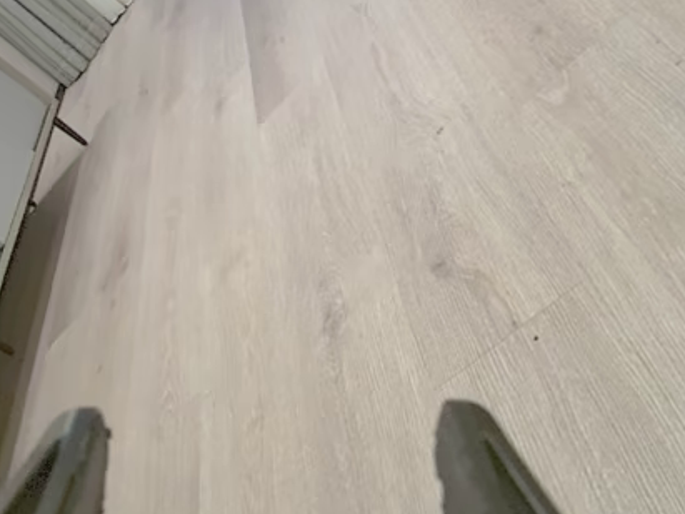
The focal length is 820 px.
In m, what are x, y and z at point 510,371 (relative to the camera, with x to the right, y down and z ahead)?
(0.160, 0.112, 0.814)

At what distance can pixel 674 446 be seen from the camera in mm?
649

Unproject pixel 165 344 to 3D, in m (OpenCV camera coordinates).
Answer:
(-0.310, 0.158, 1.443)

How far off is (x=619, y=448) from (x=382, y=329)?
1.208ft

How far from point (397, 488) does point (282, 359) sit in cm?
33.9

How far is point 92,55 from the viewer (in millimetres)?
3844

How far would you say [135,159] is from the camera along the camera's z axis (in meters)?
2.297

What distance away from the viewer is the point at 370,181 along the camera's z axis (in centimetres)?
122.9

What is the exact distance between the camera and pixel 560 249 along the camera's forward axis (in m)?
0.863

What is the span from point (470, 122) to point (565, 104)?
15.7 cm

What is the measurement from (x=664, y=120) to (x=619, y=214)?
0.358 feet

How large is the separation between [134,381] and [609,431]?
3.167 ft

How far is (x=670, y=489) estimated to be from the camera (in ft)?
2.064

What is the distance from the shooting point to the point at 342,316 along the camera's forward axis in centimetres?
108.1

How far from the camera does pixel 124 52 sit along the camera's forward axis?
3.306m

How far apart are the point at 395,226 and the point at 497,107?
0.197 m

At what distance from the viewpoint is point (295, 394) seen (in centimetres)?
105.4

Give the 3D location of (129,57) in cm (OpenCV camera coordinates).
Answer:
(-81.1, -75.1, 315.6)
